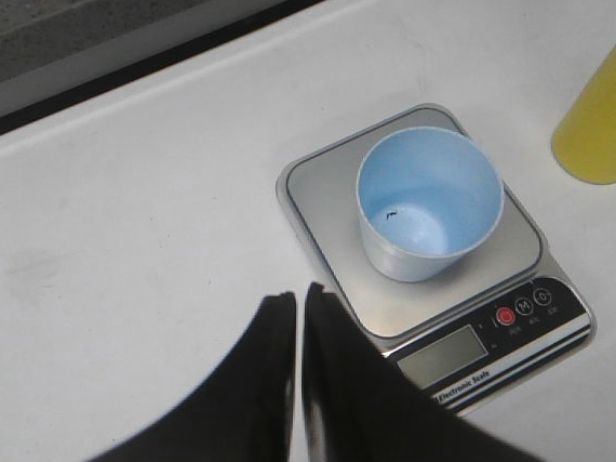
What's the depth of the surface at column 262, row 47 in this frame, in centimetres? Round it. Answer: 47 cm
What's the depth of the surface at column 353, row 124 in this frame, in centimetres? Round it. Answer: 43 cm
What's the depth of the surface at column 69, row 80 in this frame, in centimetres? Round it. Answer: 44 cm
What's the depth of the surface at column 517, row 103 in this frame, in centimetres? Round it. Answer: 44 cm
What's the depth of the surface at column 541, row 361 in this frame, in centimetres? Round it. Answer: 34 cm
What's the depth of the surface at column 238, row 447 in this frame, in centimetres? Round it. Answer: 6 cm
